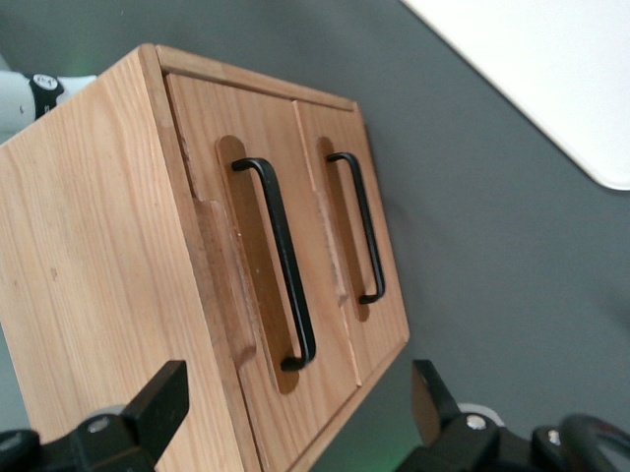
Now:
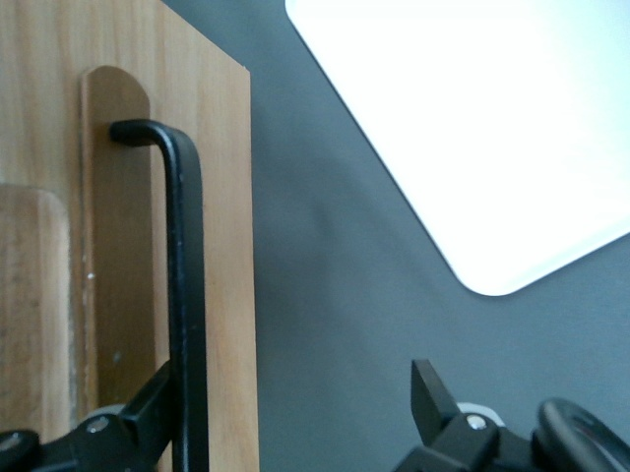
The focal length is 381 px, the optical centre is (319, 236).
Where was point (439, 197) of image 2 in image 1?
[572, 111]
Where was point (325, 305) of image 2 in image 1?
[475, 229]
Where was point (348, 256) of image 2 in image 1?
[490, 183]
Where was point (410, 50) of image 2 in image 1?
out of view
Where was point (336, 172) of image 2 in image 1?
[465, 113]
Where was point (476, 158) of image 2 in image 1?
[607, 66]
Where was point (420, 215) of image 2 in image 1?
[555, 132]
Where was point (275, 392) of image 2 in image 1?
[441, 310]
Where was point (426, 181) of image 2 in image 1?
[556, 100]
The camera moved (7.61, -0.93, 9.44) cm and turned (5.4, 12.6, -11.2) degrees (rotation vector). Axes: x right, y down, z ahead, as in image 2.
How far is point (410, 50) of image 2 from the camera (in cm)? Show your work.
Same point in image 1: out of view, so can't triangulate
Estimated depth: about 36.8 cm
